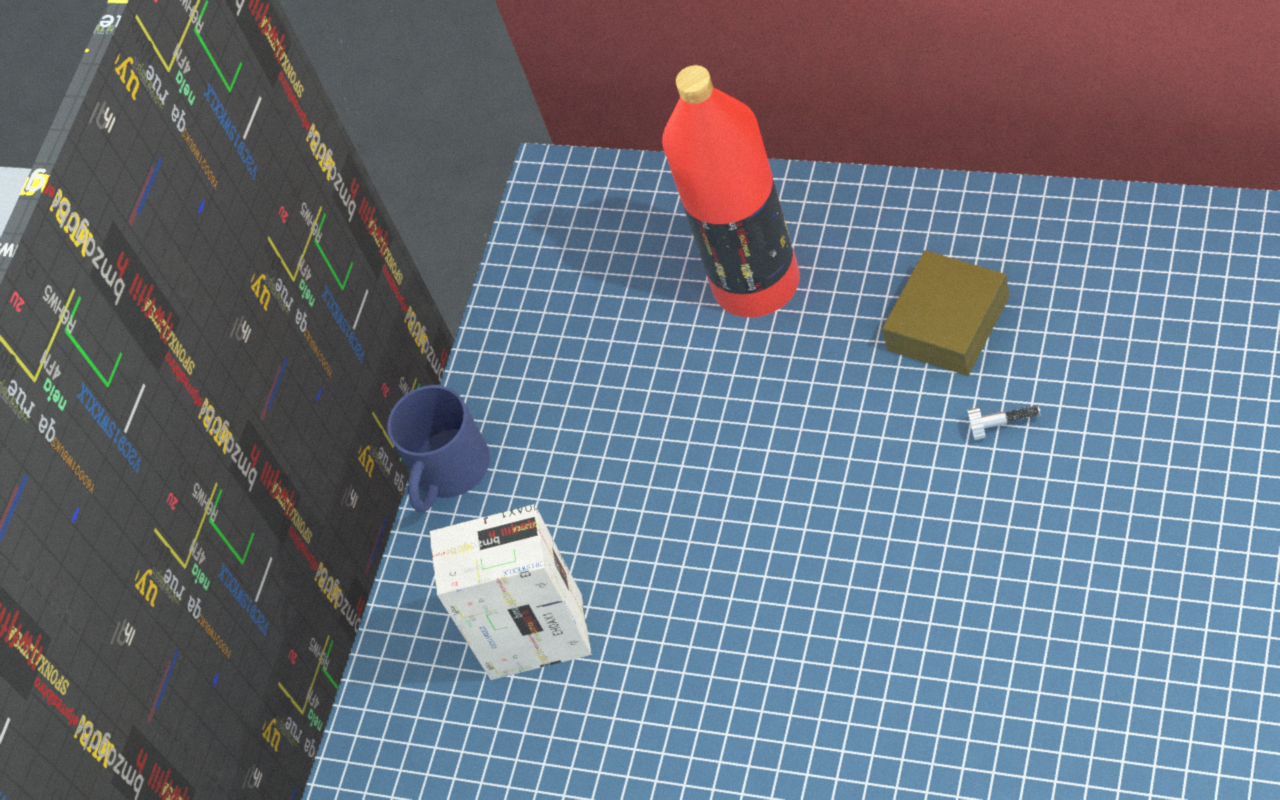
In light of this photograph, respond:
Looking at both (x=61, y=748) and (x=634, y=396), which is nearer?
(x=61, y=748)

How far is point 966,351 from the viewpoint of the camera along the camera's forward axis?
2.177m

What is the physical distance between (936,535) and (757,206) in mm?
343

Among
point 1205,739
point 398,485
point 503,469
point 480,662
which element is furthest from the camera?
point 398,485

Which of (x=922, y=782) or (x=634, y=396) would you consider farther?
(x=634, y=396)

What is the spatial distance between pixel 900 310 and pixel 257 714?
2.697 ft

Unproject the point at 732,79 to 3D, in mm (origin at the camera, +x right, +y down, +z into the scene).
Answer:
(95, -331, 2425)

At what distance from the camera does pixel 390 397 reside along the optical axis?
107.92 inches

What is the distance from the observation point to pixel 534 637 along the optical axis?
209.3cm

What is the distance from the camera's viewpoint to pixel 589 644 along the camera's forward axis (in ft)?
7.024

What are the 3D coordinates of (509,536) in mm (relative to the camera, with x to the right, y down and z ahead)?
(-112, 117, 2020)

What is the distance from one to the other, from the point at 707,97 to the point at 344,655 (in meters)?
0.923

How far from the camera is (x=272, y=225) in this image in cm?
242.2

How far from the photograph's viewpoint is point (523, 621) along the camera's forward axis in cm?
206.7

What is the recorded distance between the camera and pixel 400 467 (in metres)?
2.787

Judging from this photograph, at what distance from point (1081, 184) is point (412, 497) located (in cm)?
71.7

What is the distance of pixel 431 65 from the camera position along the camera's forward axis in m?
3.778

